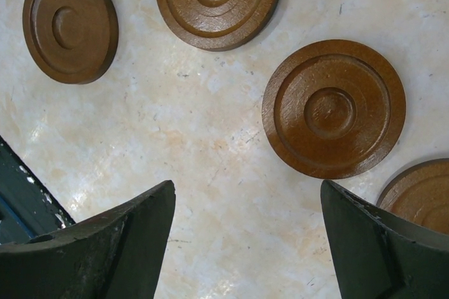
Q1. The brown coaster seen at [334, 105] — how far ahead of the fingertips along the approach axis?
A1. That'd be 8.7 cm.

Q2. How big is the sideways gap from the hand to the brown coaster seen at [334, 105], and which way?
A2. Just about 6.8 cm to the right.

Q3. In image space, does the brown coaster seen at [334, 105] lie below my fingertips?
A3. No.

